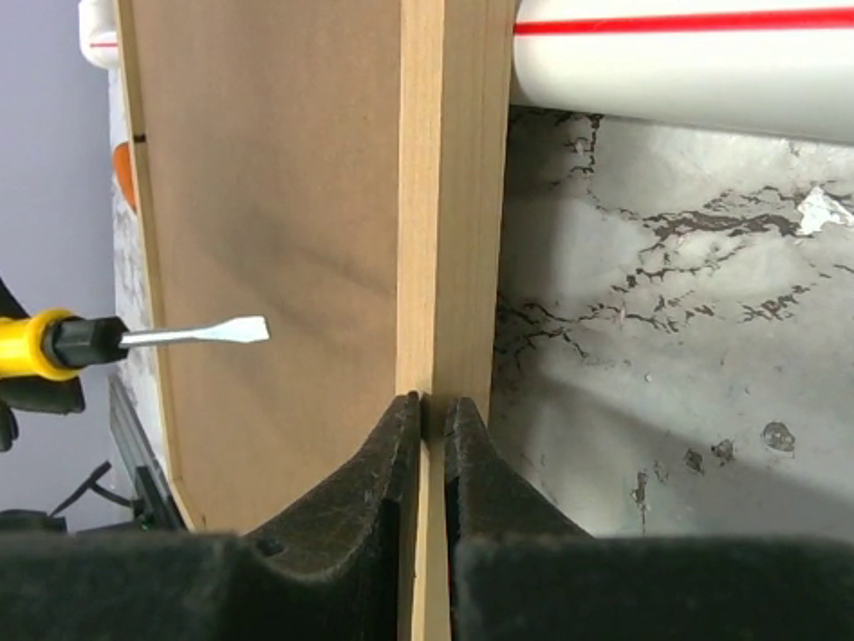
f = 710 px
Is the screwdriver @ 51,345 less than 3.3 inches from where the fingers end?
no
